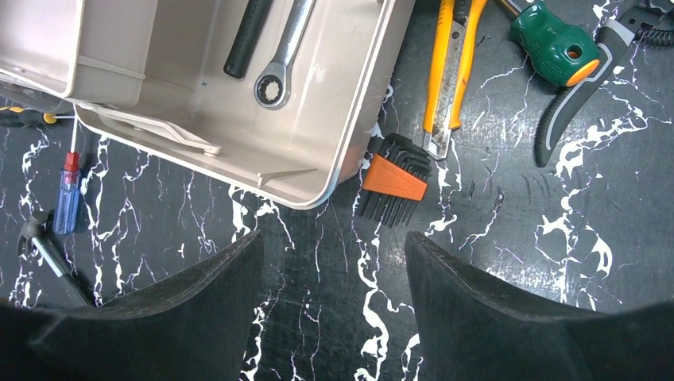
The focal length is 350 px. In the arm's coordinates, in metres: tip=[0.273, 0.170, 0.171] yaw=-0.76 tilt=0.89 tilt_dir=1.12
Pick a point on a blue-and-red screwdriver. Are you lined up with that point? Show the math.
Blue-and-red screwdriver: at (68, 190)
Spot straight below the gripper: (388, 207)
Offset right in the image ≈ -0.375 m
Offset up in the image ≈ 0.013 m
Image right, in the arm's axes = (cos(yaw), sin(yaw)) = (cos(-0.76), sin(-0.76)) = (0.725, -0.689)
Image up, in the arm's axes = (-sin(yaw), cos(yaw)) = (0.689, 0.725)
Move = offset right · image right + offset up · image up = -0.375 · (0.725, -0.689) + 0.013 · (0.689, 0.725) = (-0.263, 0.268) m
Goal = tip + move = (0.273, 0.170) + (-0.263, 0.268) = (0.010, 0.438) m
Distance to move = √((-0.263)² + 0.268²) = 0.375 m
Lined up (within 0.02 m)? 0.375 ≥ 0.02, so no
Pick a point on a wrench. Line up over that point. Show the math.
Wrench: at (276, 73)
Spot straight below the gripper: (388, 207)
Offset right in the image ≈ -0.097 m
Offset up in the image ≈ 0.119 m
Image right, in the arm's axes = (cos(yaw), sin(yaw)) = (cos(-0.76), sin(-0.76)) = (0.725, -0.689)
Image up, in the arm's axes = (-sin(yaw), cos(yaw)) = (0.689, 0.725)
Move = offset right · image right + offset up · image up = -0.097 · (0.725, -0.689) + 0.119 · (0.689, 0.725) = (0.012, 0.153) m
Goal = tip + move = (0.273, 0.170) + (0.012, 0.153) = (0.285, 0.323) m
Distance to move = √(0.012² + 0.153²) = 0.153 m
Already lined up (within 0.02 m)? 0.153 ≥ 0.02, so no
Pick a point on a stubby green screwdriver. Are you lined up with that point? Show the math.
Stubby green screwdriver: at (558, 44)
Spot straight below the gripper: (388, 207)
Offset right in the image ≈ 0.117 m
Offset up in the image ≈ 0.112 m
Image right, in the arm's axes = (cos(yaw), sin(yaw)) = (cos(-0.76), sin(-0.76)) = (0.725, -0.689)
Image up, in the arm's axes = (-sin(yaw), cos(yaw)) = (0.689, 0.725)
Move = offset right · image right + offset up · image up = 0.117 · (0.725, -0.689) + 0.112 · (0.689, 0.725) = (0.162, 0.001) m
Goal = tip + move = (0.273, 0.170) + (0.162, 0.001) = (0.435, 0.171) m
Distance to move = √(0.162² + 0.001²) = 0.162 m
Lined up (within 0.02 m)? 0.162 ≥ 0.02, so no
